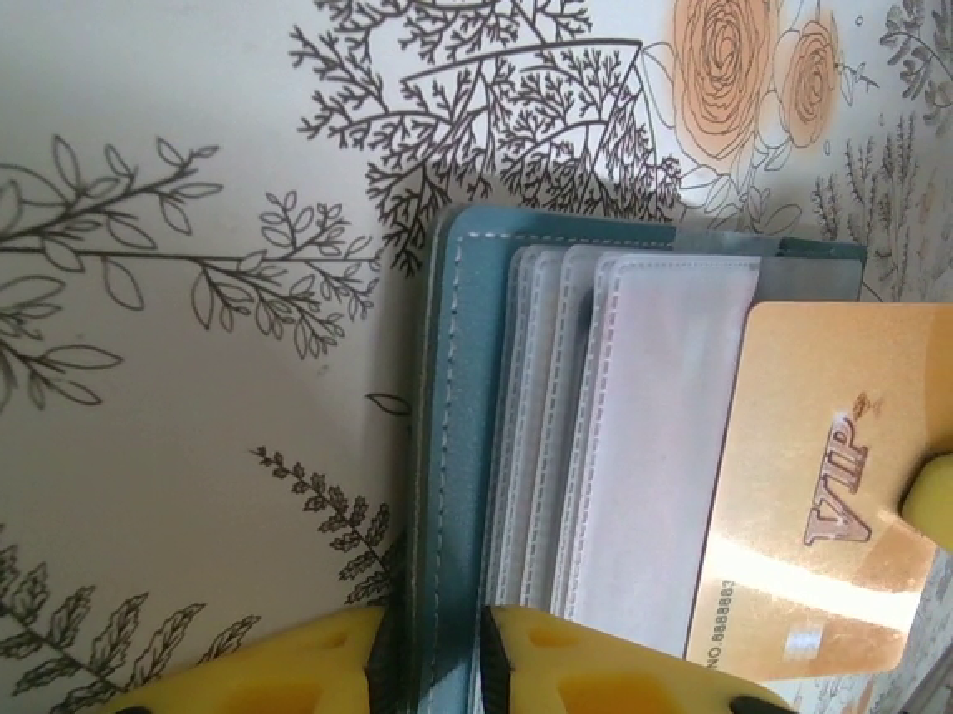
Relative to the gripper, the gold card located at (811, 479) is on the right.
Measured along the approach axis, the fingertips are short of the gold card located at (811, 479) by 0.039 m.
